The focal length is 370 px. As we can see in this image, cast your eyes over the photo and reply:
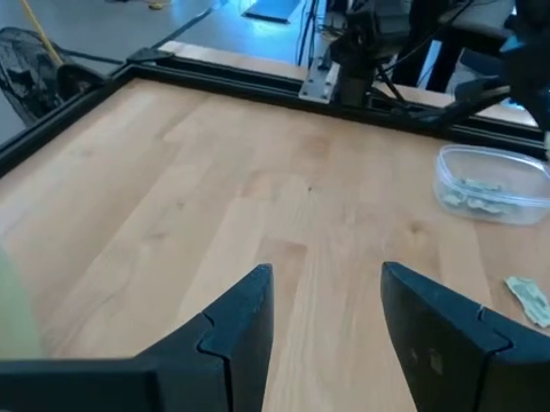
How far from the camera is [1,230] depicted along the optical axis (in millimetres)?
382

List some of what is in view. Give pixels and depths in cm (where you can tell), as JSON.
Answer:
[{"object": "bin", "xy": [499, 191]}, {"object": "packet", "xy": [532, 300], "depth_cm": 36.4}]

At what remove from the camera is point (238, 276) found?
36.2 centimetres

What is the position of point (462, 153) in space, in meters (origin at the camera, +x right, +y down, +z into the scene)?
(0.248, -0.069, 0.479)

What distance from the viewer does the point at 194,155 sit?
1.660 ft

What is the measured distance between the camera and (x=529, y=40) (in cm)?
34.2

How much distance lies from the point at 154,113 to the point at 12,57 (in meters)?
1.45

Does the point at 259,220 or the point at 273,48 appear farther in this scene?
the point at 273,48

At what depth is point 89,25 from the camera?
3529 millimetres

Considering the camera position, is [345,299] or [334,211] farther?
[334,211]

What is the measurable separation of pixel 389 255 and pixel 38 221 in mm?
373

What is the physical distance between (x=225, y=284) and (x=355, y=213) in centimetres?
18.2

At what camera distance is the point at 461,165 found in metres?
0.48

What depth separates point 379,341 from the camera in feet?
1.05

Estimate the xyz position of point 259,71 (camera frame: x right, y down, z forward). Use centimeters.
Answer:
(-2.8, -24.8, 68.7)

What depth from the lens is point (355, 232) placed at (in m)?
0.42

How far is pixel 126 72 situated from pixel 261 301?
659 mm
